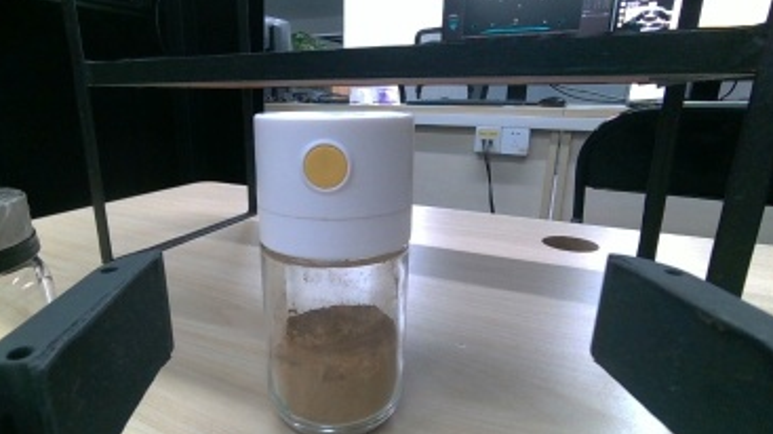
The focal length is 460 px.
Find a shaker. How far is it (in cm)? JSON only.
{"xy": [333, 272], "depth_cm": 16.6}
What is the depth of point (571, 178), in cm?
154.6
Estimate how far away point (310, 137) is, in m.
0.149
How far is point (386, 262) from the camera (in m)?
0.171
